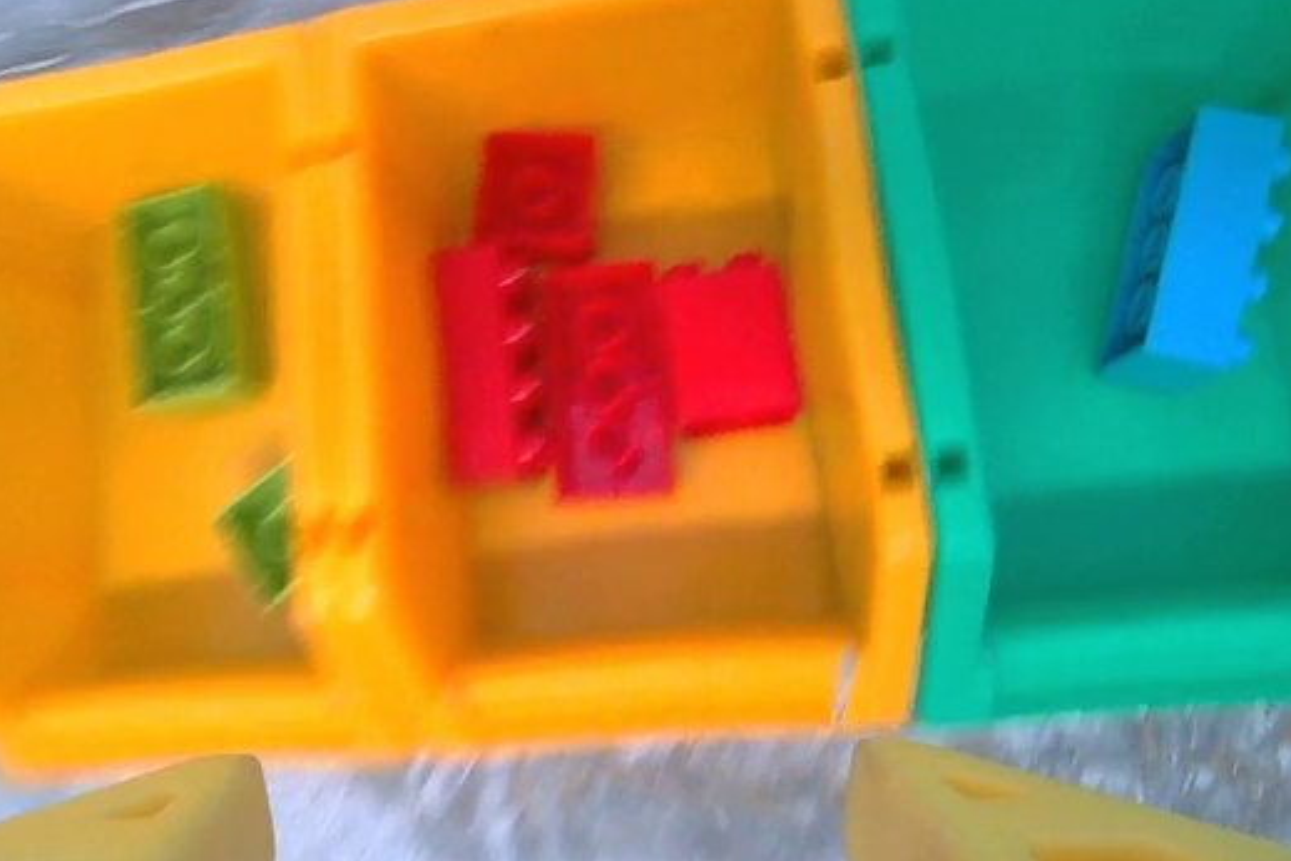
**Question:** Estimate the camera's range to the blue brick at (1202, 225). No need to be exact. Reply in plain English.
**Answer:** The camera is 23 centimeters from the blue brick at (1202, 225).

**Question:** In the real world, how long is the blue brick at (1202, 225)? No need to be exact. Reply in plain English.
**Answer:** It measures roughly 7 centimeters.

